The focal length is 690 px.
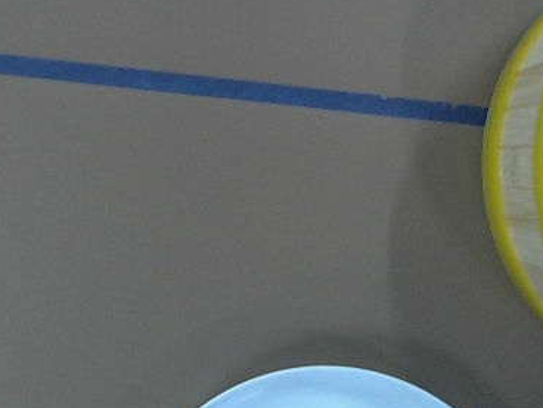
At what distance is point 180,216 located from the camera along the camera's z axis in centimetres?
32.4

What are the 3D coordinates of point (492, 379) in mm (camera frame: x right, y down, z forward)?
(103, 81, 336)

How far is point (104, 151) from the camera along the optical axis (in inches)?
12.62

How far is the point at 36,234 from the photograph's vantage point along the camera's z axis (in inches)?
12.59

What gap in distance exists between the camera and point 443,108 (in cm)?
33.0

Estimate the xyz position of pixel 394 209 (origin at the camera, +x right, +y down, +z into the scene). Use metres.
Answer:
(0.058, 0.002, 0.330)

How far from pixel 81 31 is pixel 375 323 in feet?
0.64

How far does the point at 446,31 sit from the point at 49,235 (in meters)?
0.21

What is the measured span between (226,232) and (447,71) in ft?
0.43

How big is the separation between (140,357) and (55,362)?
0.133ft

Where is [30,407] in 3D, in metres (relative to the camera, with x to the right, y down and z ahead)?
(-0.113, 0.095, 0.322)

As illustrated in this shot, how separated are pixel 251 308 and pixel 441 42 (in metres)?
0.15

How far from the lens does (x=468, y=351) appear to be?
0.33 meters

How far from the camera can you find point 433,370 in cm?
33.4

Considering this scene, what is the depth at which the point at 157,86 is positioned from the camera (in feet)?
1.05

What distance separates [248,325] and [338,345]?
0.141 feet

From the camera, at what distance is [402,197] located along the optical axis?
0.33 meters

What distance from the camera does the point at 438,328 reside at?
1.093ft
